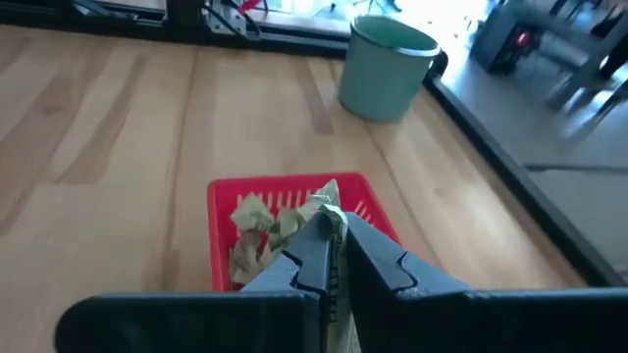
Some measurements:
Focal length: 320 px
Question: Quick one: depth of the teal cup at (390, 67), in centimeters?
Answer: It's about 35.5cm away.

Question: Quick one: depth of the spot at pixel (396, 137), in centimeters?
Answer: It's about 39.1cm away.

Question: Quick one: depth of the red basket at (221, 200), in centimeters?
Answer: It's about 20.8cm away.

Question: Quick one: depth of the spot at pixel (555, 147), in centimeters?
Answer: It's about 225.8cm away.

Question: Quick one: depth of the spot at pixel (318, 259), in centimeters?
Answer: It's about 7.2cm away.

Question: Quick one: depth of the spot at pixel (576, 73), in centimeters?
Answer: It's about 263.5cm away.

